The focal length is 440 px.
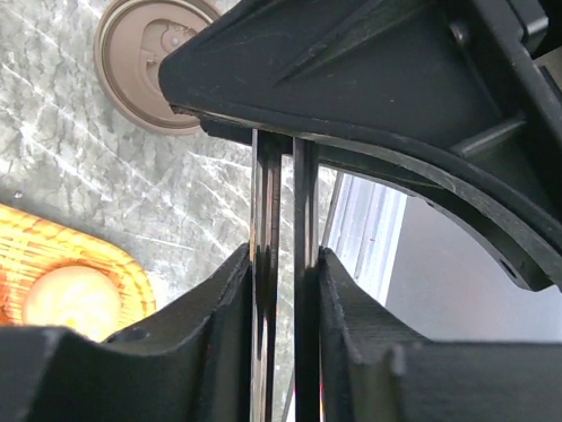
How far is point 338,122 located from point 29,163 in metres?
0.286

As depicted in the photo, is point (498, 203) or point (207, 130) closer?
point (498, 203)

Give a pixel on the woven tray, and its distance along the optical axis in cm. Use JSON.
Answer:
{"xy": [14, 240], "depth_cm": 29.7}

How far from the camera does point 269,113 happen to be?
0.360 ft

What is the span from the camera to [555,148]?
7.8cm

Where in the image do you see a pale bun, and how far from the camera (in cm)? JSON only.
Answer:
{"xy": [70, 300], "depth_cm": 28.7}

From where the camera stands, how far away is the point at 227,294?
0.101 metres

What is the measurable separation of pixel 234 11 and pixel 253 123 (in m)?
0.030

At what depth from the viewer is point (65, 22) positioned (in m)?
0.328

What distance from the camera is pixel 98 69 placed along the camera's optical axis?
33.0 centimetres

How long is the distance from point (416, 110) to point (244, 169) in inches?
11.99

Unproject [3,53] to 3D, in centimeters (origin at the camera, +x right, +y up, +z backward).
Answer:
(-19.0, 10.8, -31.0)

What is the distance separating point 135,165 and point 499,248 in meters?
0.292

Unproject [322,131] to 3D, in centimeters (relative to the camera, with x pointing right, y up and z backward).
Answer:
(1.0, 1.9, -10.3)

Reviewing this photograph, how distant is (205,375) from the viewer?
0.076 m

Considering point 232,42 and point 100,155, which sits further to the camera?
point 100,155

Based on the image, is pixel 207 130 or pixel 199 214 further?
pixel 199 214

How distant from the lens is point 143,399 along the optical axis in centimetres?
5.2

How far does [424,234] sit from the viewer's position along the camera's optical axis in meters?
0.502

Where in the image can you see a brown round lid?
(155, 53)
